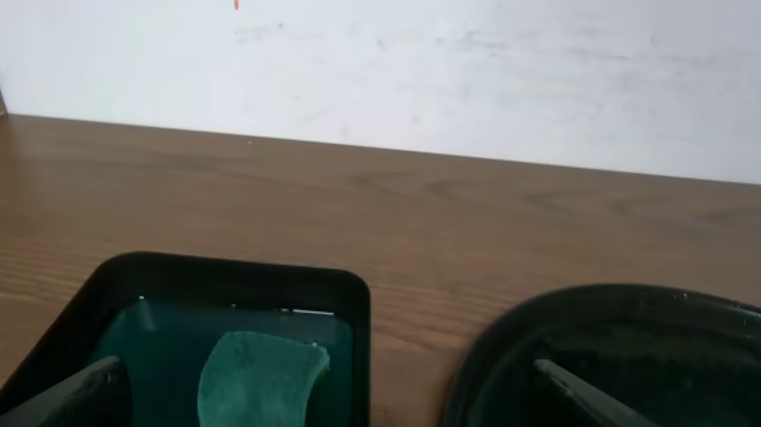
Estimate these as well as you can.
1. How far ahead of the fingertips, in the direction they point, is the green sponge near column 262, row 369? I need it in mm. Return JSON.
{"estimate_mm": 123}
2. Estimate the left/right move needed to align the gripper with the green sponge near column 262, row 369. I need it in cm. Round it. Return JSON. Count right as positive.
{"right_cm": -4}
